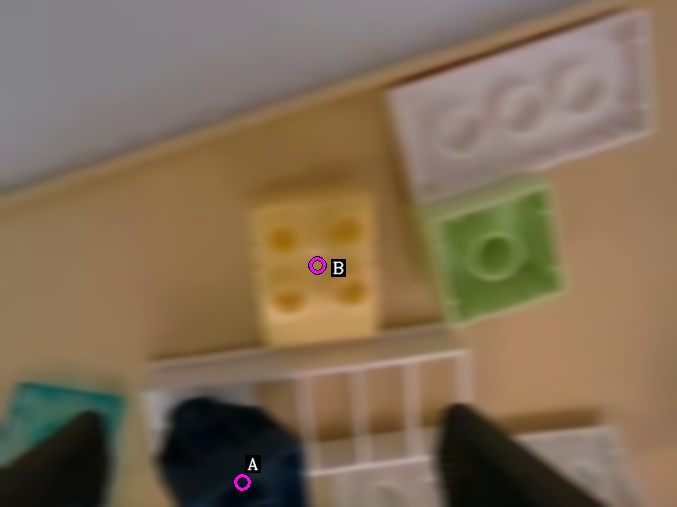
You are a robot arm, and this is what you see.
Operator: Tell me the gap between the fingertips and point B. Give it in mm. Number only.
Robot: 54
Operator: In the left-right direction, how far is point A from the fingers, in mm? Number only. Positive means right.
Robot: -8
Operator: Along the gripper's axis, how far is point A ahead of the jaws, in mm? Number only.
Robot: 19
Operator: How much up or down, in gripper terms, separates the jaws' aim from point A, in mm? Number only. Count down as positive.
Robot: +36
